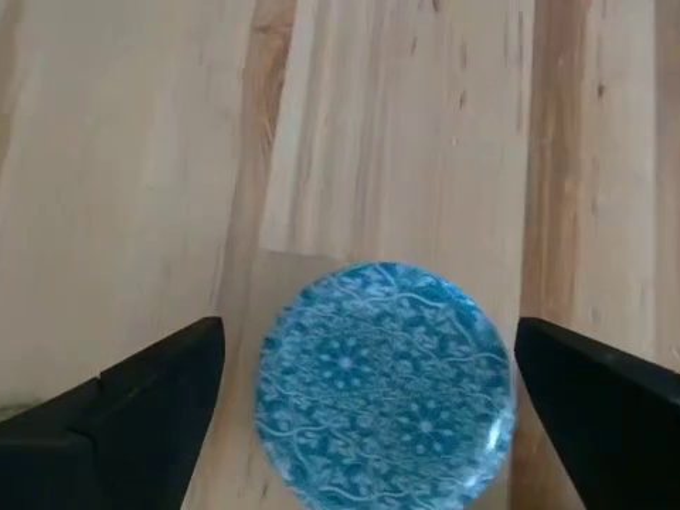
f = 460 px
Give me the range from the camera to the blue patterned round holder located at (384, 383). Around 9.9 centimeters.
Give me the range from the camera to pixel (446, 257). Around 14.7 centimeters.
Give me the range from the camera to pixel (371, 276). Around 10.4 centimeters.
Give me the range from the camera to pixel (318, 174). Around 15.1 centimeters.
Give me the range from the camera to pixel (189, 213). Around 14.8 centimeters.
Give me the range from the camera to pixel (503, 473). Around 13.6 centimeters.
